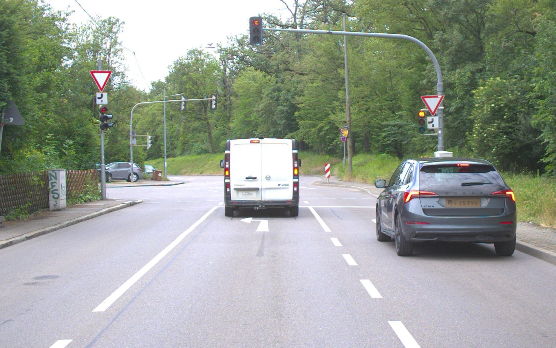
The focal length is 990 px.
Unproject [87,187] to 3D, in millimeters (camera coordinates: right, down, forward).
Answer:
(-5988, 531, 31427)

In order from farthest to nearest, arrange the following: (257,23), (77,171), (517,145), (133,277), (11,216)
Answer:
(517,145), (257,23), (77,171), (11,216), (133,277)

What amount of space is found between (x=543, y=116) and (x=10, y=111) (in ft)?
76.7

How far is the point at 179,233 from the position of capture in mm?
20103

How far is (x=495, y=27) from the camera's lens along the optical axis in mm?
43222

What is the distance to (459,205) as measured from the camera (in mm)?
13620

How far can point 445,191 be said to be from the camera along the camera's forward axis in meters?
13.7

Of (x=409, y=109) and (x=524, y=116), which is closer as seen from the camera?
(x=524, y=116)

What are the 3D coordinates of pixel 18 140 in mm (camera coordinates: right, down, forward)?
(-6257, -729, 24120)

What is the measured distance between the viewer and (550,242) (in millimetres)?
16765

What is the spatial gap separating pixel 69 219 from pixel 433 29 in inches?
1205

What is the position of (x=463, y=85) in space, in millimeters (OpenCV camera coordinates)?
(7946, -3604, 42182)

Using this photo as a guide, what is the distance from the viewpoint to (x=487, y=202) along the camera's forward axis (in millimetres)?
13642

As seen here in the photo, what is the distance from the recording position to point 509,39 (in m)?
41.0

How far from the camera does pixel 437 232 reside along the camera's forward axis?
44.9ft

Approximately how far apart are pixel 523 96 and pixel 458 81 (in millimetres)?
4666

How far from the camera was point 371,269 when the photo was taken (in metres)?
13.7

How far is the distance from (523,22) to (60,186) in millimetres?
21461

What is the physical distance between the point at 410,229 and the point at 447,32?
37.9 m

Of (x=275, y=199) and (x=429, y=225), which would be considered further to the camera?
(x=275, y=199)

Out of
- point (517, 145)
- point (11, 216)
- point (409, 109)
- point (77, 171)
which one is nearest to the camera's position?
point (11, 216)

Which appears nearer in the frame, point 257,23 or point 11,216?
point 11,216

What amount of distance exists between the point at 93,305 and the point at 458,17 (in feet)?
113
